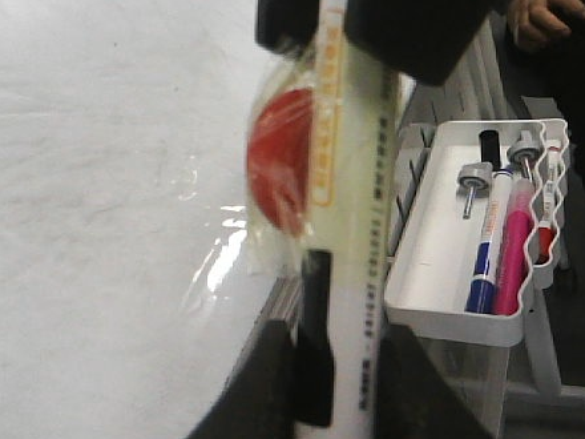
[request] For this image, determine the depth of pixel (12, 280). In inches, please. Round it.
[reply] Looks like 8 inches.
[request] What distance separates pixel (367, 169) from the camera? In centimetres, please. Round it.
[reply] Depth: 11 centimetres.
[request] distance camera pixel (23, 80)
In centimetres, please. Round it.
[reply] It's about 23 centimetres away.
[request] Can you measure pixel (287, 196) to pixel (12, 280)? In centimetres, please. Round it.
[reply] 11 centimetres
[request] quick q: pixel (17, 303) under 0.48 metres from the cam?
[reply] yes
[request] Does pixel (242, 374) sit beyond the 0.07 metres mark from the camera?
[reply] yes
